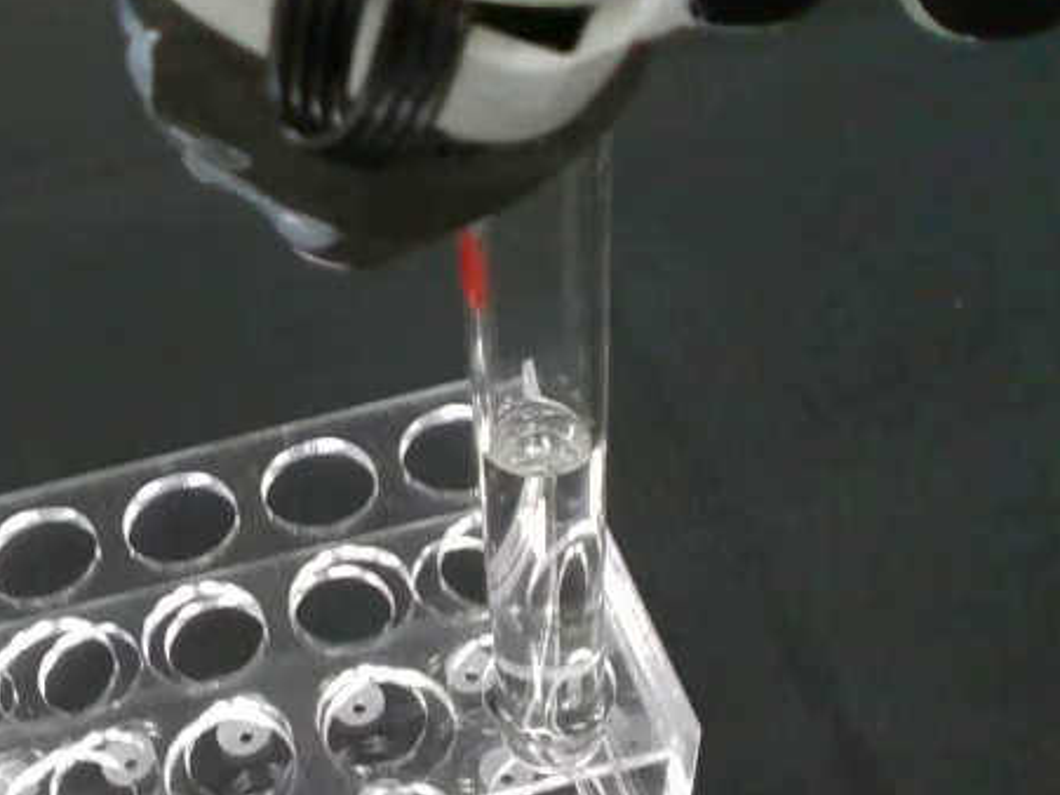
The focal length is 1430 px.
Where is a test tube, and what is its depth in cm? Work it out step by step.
Pixel: (539, 335)
Endpoints: (481, 454), (606, 453)
Apparent size = sqrt((606 - 481)**2 + (454 - 453)**2) = 125 px
Real size ~ 1.6 cm
Depth = focal length * real size / apparent size = 1430 * 1.6 / 125 = 18.3 cm
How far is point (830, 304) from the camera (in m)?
0.351
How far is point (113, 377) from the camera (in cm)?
36.6
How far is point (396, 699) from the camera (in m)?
0.241
